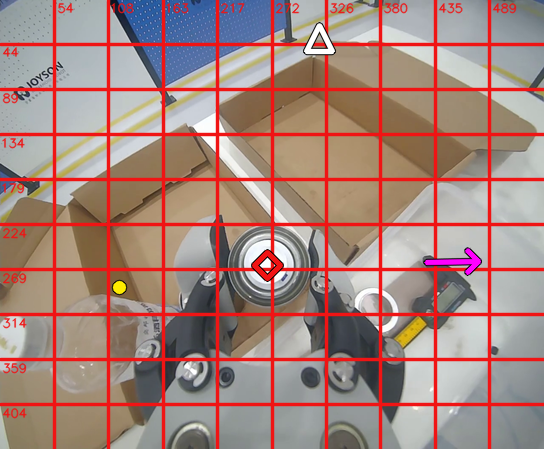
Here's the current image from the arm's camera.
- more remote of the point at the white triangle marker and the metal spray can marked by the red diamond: The point at the white triangle marker
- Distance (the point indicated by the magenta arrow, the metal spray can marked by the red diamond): 10 in
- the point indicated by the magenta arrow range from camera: 8 in
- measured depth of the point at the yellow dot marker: 11 in
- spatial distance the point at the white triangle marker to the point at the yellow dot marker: 110 in
